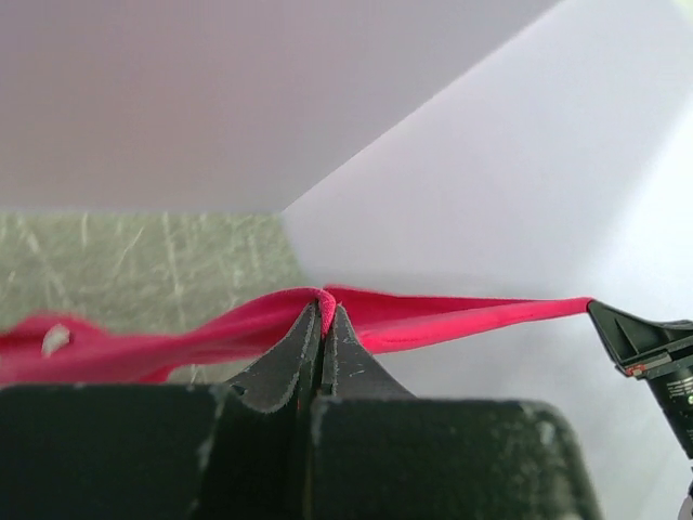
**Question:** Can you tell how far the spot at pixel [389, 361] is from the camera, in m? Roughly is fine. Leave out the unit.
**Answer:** 1.00

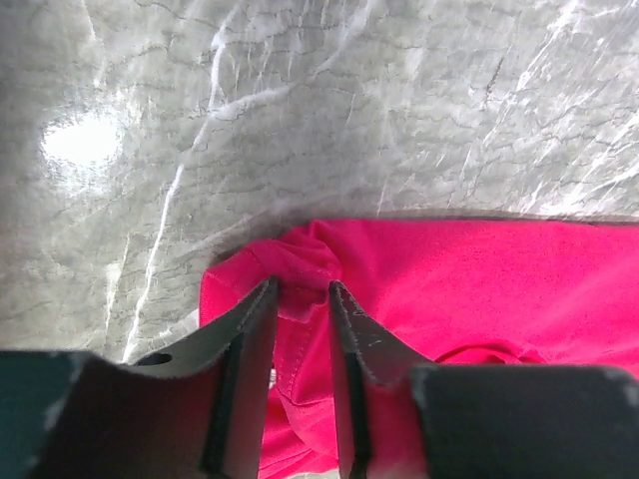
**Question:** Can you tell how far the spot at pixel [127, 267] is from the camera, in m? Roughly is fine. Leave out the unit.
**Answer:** 0.16

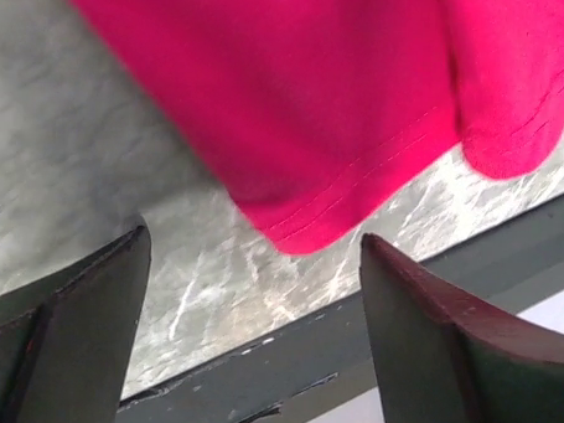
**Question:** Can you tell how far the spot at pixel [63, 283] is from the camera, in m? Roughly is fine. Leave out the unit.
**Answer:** 0.10

